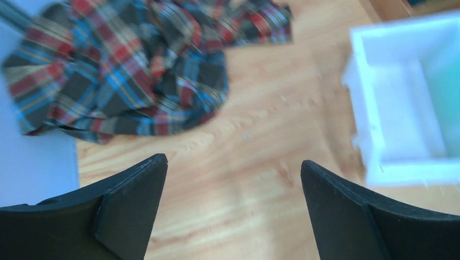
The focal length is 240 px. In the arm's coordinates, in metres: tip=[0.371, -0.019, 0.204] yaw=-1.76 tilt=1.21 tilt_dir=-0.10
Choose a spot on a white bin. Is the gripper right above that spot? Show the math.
White bin: pixel (406, 143)
Where the gripper would land: (264, 189)
Gap right in the image ≈ 0.186 m
Gap up in the image ≈ 0.058 m
Image right, in the arm's axes = (cos(yaw), sin(yaw)) = (cos(-1.76), sin(-1.76)) = (-0.188, -0.982)
Image up, in the arm's axes = (-sin(yaw), cos(yaw)) = (0.982, -0.188)
Move = gap right · image right + gap up · image up = 0.186 · (-0.188, -0.982) + 0.058 · (0.982, -0.188) = (0.022, -0.194) m
Target = tip + move = (0.371, -0.019) + (0.022, -0.194) = (0.393, -0.213) m
Length of the move = √(0.022² + (-0.194)²) = 0.195 m
Lined up (within 0.02 m)? 0.195 ≥ 0.02, so no
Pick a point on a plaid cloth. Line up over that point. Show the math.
Plaid cloth: pixel (115, 70)
Where the gripper would land: (264, 189)
Gap right in the image ≈ -0.218 m
Gap up in the image ≈ 0.172 m
Image right, in the arm's axes = (cos(yaw), sin(yaw)) = (cos(-1.76), sin(-1.76)) = (-0.188, -0.982)
Image up, in the arm's axes = (-sin(yaw), cos(yaw)) = (0.982, -0.188)
Move = gap right · image right + gap up · image up = -0.218 · (-0.188, -0.982) + 0.172 · (0.982, -0.188) = (0.210, 0.182) m
Target = tip + move = (0.371, -0.019) + (0.210, 0.182) = (0.581, 0.163) m
Length of the move = √(0.210² + 0.182²) = 0.278 m
Lined up before moving (within 0.02 m)? 0.278 ≥ 0.02, so no
